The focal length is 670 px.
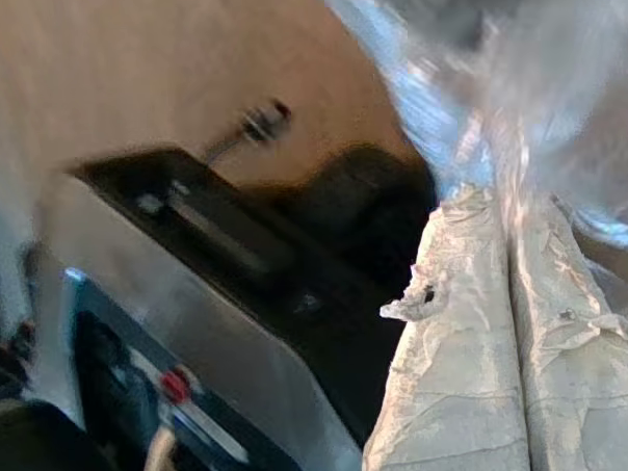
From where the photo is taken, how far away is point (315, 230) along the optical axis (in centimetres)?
50.5

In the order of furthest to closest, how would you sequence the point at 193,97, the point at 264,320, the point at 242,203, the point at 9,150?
the point at 9,150 > the point at 193,97 > the point at 242,203 > the point at 264,320

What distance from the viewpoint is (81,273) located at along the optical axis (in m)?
0.557

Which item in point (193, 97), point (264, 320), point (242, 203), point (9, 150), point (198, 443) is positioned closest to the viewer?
point (264, 320)

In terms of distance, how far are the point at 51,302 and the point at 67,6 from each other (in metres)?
0.461

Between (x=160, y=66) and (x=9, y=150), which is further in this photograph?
(x=9, y=150)

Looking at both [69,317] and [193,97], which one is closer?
[69,317]

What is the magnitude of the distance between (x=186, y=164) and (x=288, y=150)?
0.673 ft

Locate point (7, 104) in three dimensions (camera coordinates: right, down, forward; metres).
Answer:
(-0.469, -0.204, 1.164)

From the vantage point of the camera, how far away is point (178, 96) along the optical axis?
0.822 m

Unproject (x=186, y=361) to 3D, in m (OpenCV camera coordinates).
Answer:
(-0.086, 0.088, 0.491)

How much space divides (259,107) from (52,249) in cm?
25.5

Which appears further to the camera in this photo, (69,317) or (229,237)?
(69,317)

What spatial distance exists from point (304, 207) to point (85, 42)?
536mm

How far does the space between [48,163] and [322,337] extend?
861 mm

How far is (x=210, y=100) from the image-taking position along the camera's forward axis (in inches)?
30.80

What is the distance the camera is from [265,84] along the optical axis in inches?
27.78

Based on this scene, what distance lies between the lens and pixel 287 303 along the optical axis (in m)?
0.422

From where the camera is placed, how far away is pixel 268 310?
41.2 centimetres

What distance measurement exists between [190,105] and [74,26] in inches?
9.14

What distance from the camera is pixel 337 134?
65.6cm

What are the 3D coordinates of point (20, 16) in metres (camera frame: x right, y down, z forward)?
(-0.395, -0.301, 1.021)

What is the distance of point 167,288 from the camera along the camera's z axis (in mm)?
463
